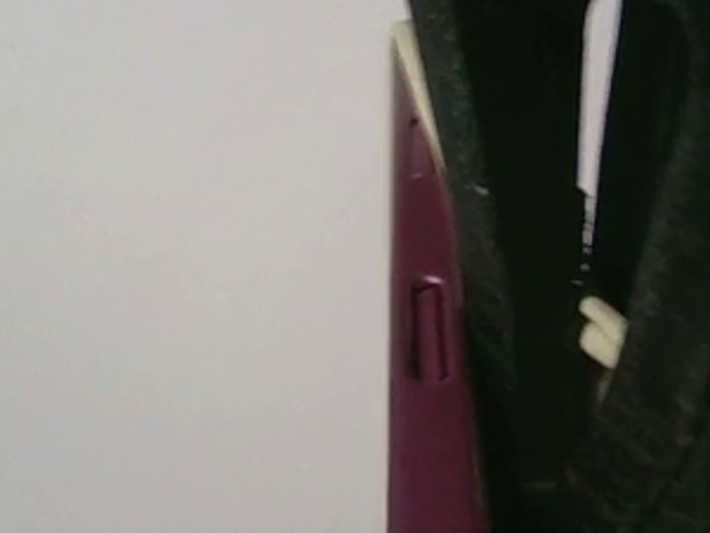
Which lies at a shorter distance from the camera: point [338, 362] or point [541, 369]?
Point [541, 369].
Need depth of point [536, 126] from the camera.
9.3cm.
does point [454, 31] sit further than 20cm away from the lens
No.
